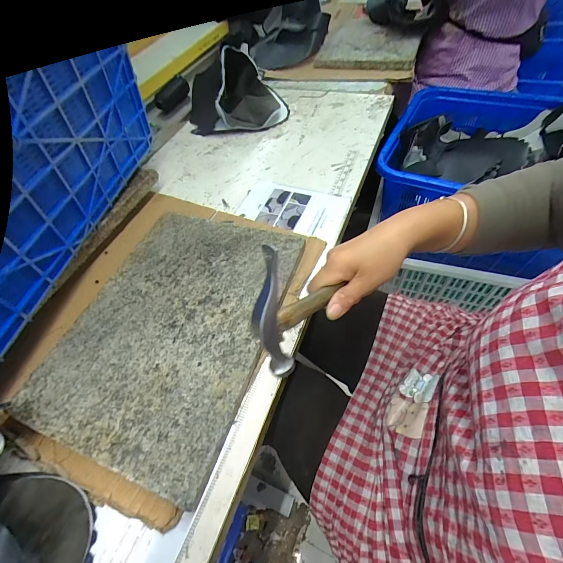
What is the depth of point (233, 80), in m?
0.67
